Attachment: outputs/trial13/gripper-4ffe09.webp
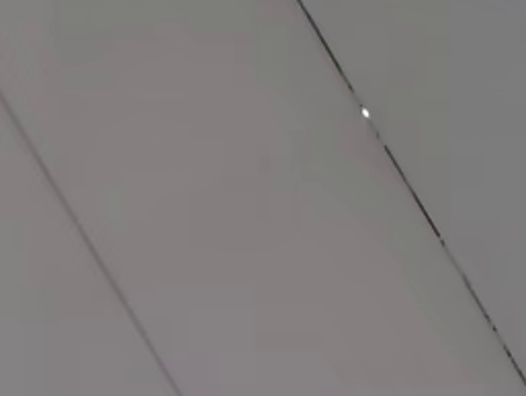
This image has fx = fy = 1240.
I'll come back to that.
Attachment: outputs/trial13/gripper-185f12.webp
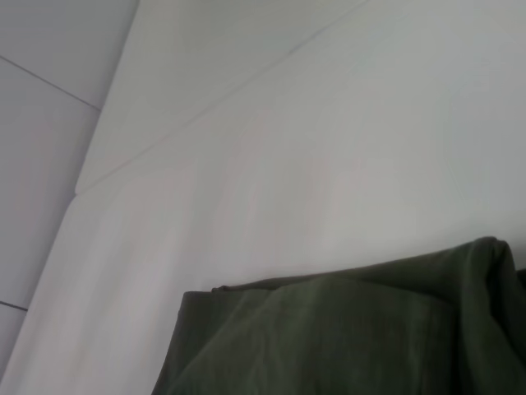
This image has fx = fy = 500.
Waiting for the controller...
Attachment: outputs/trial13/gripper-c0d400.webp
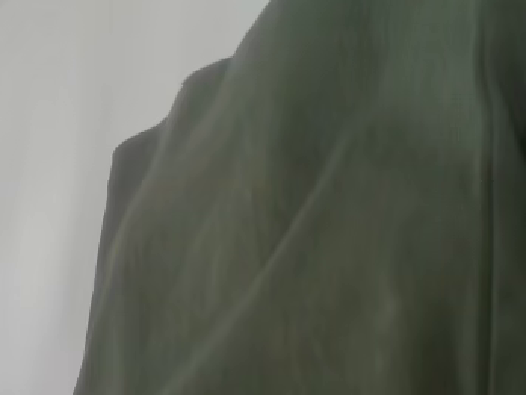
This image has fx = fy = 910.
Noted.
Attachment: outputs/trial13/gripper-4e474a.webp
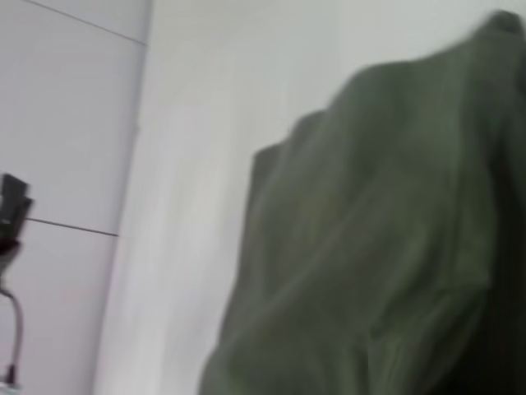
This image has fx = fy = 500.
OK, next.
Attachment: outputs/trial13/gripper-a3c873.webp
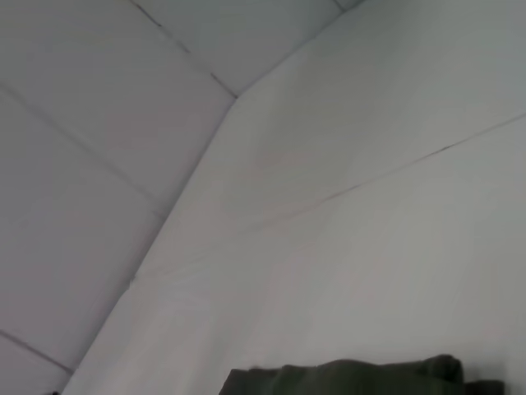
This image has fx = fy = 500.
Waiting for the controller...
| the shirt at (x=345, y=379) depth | 0.29 m |
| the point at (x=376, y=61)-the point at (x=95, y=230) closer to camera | the point at (x=376, y=61) |
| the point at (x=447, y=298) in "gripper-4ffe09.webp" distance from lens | 1.39 m |
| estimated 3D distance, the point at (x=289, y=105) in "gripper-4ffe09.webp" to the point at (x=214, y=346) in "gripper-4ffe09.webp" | 0.31 m |
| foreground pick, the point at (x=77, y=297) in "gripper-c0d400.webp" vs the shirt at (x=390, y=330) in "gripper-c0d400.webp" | the shirt at (x=390, y=330) in "gripper-c0d400.webp" |
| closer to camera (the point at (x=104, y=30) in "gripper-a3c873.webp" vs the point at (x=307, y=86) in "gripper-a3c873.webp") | the point at (x=307, y=86) in "gripper-a3c873.webp" |
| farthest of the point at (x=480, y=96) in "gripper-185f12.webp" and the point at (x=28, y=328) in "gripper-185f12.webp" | the point at (x=28, y=328) in "gripper-185f12.webp" |
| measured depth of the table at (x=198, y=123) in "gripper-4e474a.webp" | 0.63 m |
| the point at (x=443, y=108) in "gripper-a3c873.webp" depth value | 0.52 m |
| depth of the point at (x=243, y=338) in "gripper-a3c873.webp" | 0.52 m |
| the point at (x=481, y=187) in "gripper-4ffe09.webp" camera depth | 1.34 m |
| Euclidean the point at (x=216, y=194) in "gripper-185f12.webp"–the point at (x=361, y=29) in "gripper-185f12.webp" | 0.19 m |
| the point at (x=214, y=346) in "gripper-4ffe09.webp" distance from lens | 1.21 m |
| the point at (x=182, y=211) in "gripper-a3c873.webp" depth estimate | 1.02 m |
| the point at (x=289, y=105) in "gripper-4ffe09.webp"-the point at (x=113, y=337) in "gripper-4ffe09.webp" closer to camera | the point at (x=113, y=337) in "gripper-4ffe09.webp" |
